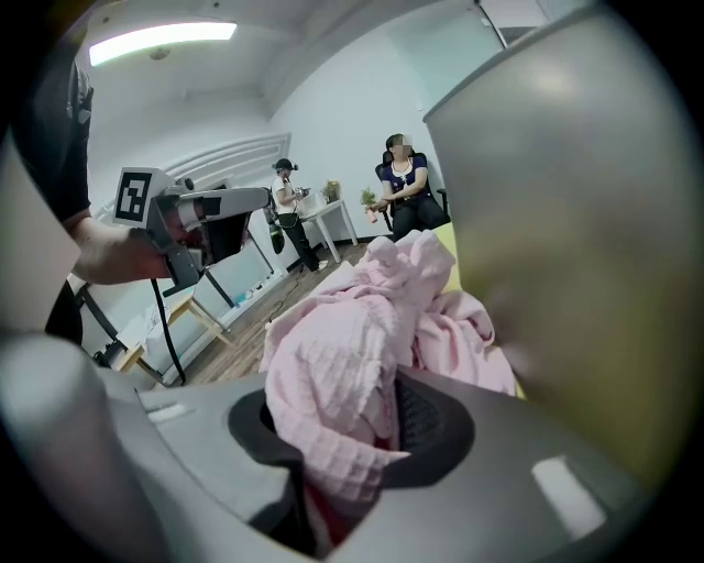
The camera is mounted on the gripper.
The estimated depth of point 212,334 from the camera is 6.6ft.
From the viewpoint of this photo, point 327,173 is 7.3ft away.
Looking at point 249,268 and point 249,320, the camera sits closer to point 249,320.
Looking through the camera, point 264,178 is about 7.7ft away.
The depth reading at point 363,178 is 6.5ft.
